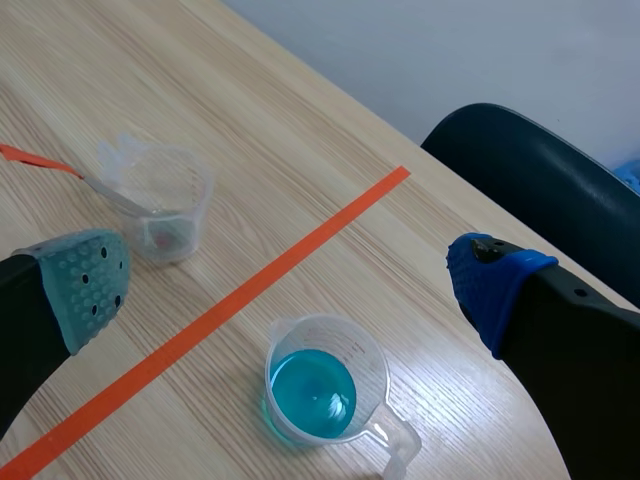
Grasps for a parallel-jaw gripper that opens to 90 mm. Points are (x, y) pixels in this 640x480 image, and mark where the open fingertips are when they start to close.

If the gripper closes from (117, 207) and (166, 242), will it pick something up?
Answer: No

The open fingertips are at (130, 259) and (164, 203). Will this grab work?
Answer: Yes

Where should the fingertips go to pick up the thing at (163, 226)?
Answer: [[128, 250], [153, 201]]

